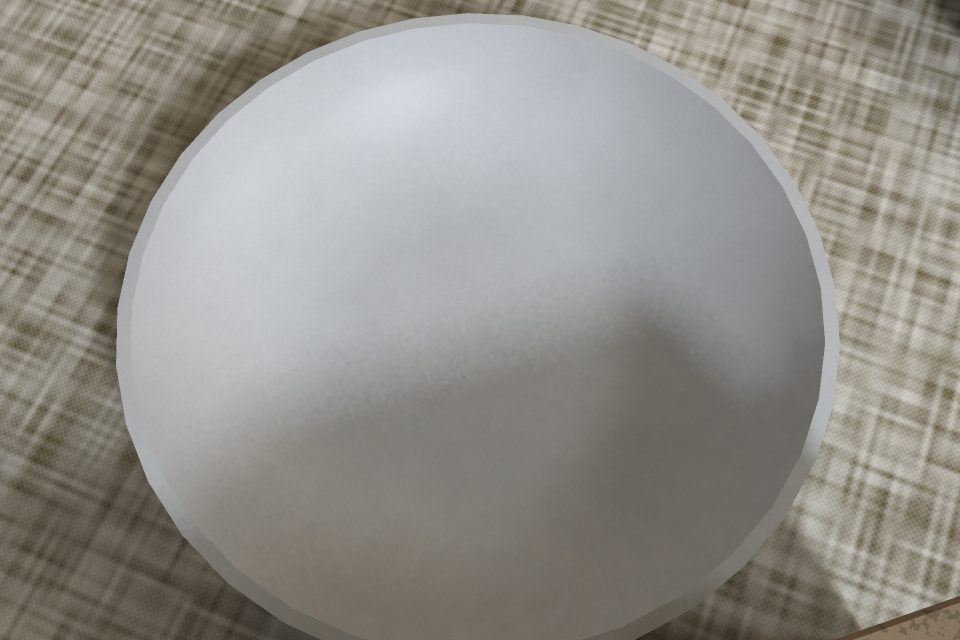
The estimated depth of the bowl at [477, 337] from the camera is 24.8 cm.
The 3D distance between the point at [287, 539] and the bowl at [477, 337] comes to 6.4 cm.
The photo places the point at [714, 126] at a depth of 24.5 cm.
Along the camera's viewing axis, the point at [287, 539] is 21.7 cm out.
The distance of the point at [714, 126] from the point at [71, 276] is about 15.7 cm.
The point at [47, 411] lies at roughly 24.5 cm from the camera.
